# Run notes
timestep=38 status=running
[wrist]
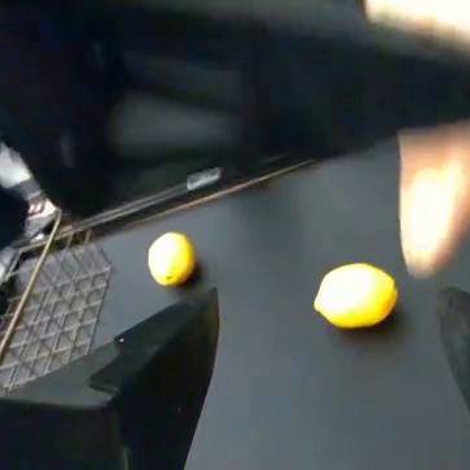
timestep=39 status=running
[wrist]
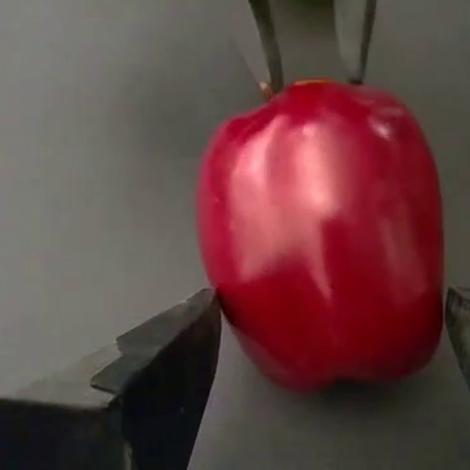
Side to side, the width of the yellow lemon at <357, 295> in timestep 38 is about 6.9 cm.
